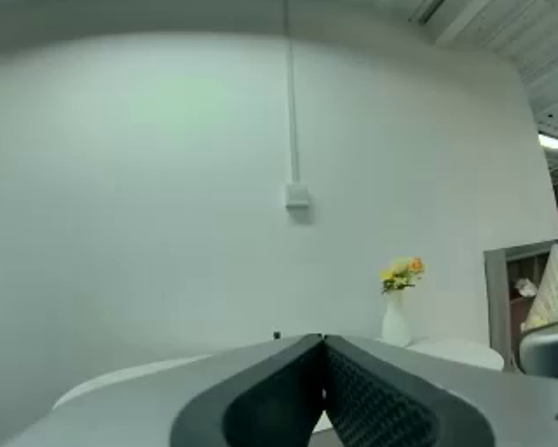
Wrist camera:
> Which one is farther, camera-wise: point (445, 295) or point (496, 77)?
Point (496, 77) is further away.
> How far is it from point (367, 82) over to point (304, 23) in inches?
About 17.9 inches.
> Work out how far point (173, 283) is from the camera's viewpoint. Measure in inches.
It's about 37.4 inches away.
> the depth at point (520, 304) in inches?
It's roughly 39.7 inches from the lens.
> depth from camera for point (304, 23)
Measure in inches.
Looks like 44.4 inches.
> please estimate depth for point (265, 100)
Measure in inches.
I'd say 41.7 inches.
